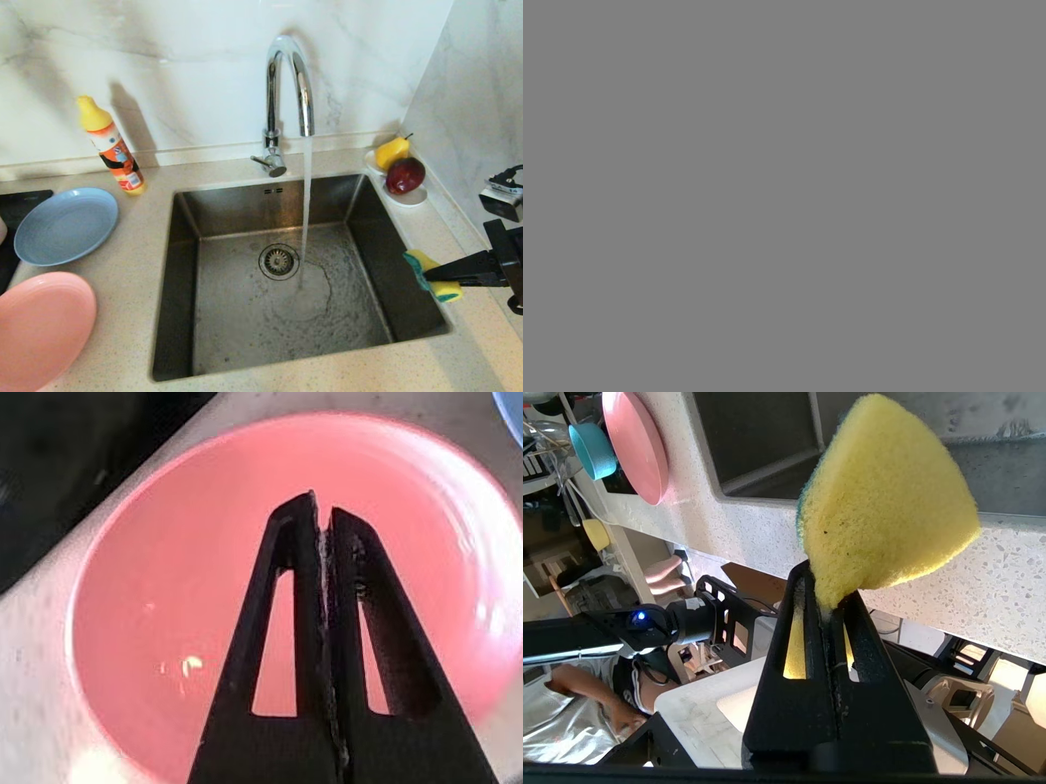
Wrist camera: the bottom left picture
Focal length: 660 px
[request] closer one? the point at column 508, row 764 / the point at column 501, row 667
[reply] the point at column 501, row 667
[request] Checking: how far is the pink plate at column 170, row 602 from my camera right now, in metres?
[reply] 0.288 m
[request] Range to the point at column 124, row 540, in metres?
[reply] 0.270 m
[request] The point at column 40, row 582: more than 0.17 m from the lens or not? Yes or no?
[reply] yes
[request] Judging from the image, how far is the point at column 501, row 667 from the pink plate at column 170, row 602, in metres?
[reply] 0.160 m
